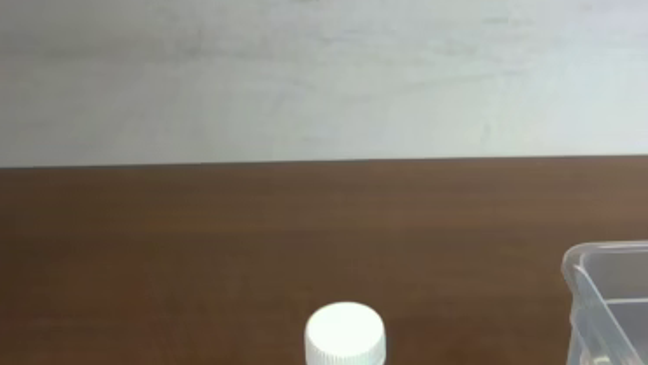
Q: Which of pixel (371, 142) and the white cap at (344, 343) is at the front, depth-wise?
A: the white cap at (344, 343)
